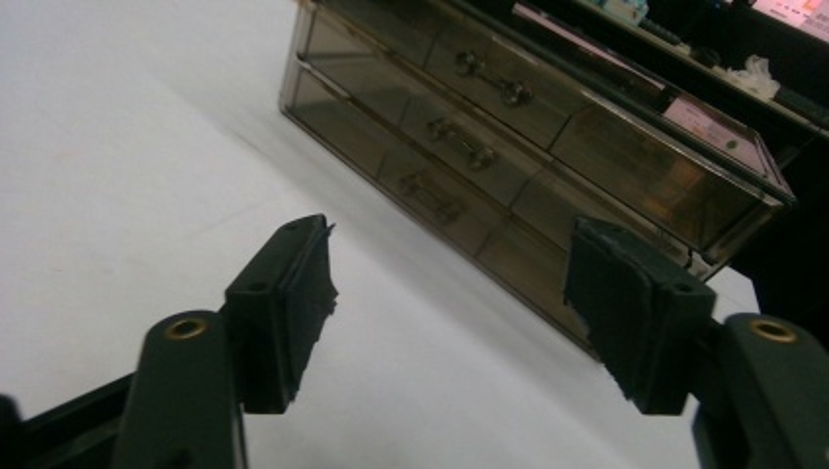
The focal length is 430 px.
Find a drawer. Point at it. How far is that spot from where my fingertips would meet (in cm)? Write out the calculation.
Where the fingertips would meet: pixel (447, 259), depth ≈ 11.2 cm
Drawer: pixel (436, 198), depth ≈ 22.6 cm
Ahead = object depth - fingertip depth = 22.6 - 11.2 = 11.4 cm
Right of the fingertips ≈ 0.3 cm
Down from the fingertips ≈ -2.5 cm
Distance = √(ahead² + right² + down²) = √(11.4² + 0.3² + (-2.5)²) = 11.7 cm
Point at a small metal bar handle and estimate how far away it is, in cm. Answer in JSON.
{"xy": [470, 65], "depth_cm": 19.1}
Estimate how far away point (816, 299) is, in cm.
126.0
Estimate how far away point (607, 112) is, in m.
0.17
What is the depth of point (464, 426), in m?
0.16
